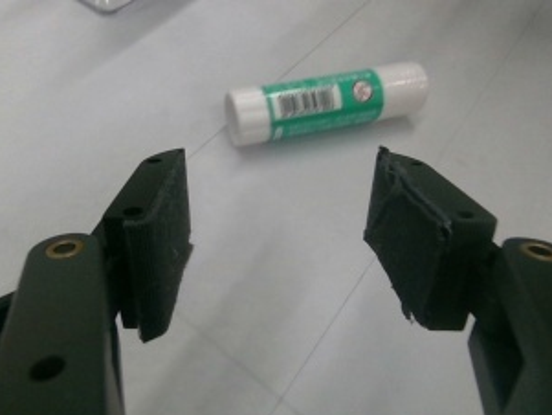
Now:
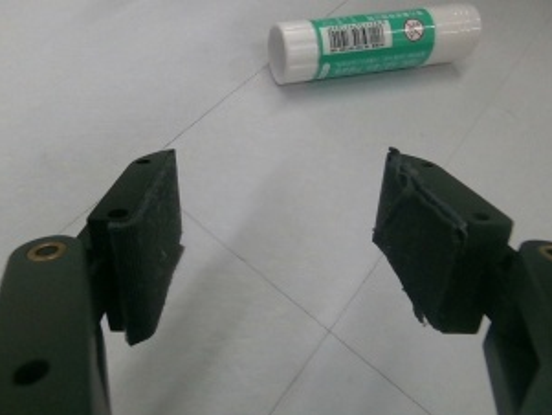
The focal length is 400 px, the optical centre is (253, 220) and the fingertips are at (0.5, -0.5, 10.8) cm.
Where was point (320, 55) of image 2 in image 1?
[272, 120]
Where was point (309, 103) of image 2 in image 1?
[266, 163]
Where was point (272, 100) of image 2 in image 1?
[230, 161]
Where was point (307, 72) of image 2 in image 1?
[261, 136]
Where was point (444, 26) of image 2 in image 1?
[393, 85]
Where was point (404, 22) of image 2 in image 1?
[352, 85]
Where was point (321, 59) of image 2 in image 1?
[273, 124]
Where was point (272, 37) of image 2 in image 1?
[227, 103]
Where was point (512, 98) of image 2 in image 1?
[465, 148]
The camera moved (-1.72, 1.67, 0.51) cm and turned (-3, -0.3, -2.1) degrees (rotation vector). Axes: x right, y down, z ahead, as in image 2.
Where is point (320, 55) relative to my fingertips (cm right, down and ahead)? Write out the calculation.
In image 1: (272, 120)
Lens distortion: small
Corrected for the turn = (272, 120) rotated by (3, 0.3, 2.1) degrees = (278, 98)
Shift in y = 98 - 55 = 43 px
Pixels from centre = 98 - 220 = -122 px
Depth = (focal length * move down - pixels from centre * move ahead) / shift = (400 * 1.67 - (-122) * 0.51) / 43 = (668 - (-62.22)) / 43 = 730.22 / 43 = 17.0 cm
Right of the camera = (x - centre x) * depth / focal length = (320 - 253) * 17.0 / 400 = 2.8 cm
Down from the camera = (y - centre y) * depth / focal length = (55 - 220) * 17.0 / 400 = -7.0 cm
From the fingertips = (right, down, depth) - fingertips = (2.8, -7.0, 17.0) - (0.5, -0.5, 10.8) = (2.3, -6.5, 6.2) cm
If I closed now, would that point be between the fingertips? no
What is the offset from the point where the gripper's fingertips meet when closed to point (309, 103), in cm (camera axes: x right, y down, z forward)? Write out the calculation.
In image 1: (266, 163)
Lens distortion: small
Corrected for the turn = (266, 163) rotated by (3, 0.3, 2.1) degrees = (271, 142)
Shift in y = 142 - 103 = 39 px
Pixels from centre = 142 - 220 = -78 px
Depth = (focal length * move down - pixels from centre * move ahead) / shift = (400 * 1.67 - (-78) * 0.51) / 39 = (668 - (-39.78)) / 39 = 707.78 / 39 = 18.1 cm
Right of the camera = (x - centre x) * depth / focal length = (309 - 253) * 18.1 / 400 = 2.5 cm
Down from the camera = (y - centre y) * depth / focal length = (103 - 220) * 18.1 / 400 = -5.3 cm
From the fingertips = (right, down, depth) - fingertips = (2.5, -5.3, 18.1) - (0.5, -0.5, 10.8) = (2.0, -4.8, 7.3) cm
If I closed now, would that point be between the fingertips? no
